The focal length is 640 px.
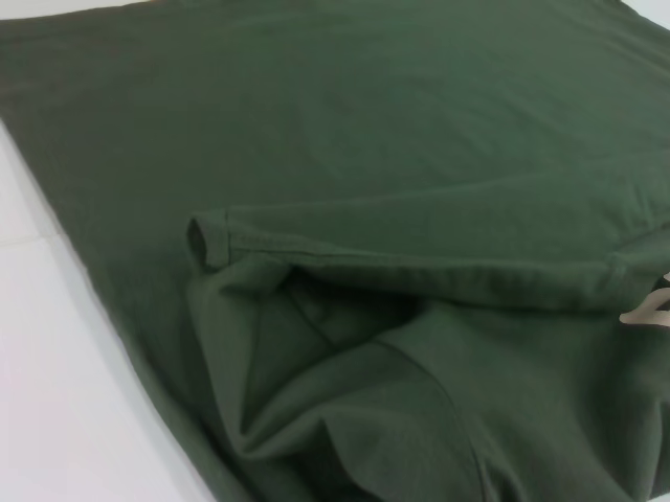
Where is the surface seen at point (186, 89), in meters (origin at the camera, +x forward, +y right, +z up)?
(0.361, -0.080, 0.093)

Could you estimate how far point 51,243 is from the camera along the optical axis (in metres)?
0.268

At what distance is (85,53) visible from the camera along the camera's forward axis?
37.0 centimetres

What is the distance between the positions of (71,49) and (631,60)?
0.388m

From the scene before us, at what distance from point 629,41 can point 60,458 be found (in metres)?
0.491

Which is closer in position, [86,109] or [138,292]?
[138,292]

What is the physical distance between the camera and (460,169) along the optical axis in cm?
34.7

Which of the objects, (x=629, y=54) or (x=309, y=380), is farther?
(x=629, y=54)

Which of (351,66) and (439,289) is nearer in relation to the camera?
(439,289)

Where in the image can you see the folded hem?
(420,275)

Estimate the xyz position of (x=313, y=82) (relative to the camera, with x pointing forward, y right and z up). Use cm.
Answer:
(38.8, -0.9, 10.5)

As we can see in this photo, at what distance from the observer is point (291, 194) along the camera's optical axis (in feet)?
1.026

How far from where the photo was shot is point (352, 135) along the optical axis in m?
0.355

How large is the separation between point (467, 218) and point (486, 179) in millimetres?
40

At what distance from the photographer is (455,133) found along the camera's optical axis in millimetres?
373

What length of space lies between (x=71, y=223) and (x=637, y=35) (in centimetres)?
45.2

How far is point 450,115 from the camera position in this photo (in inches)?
15.17

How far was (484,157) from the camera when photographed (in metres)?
0.360
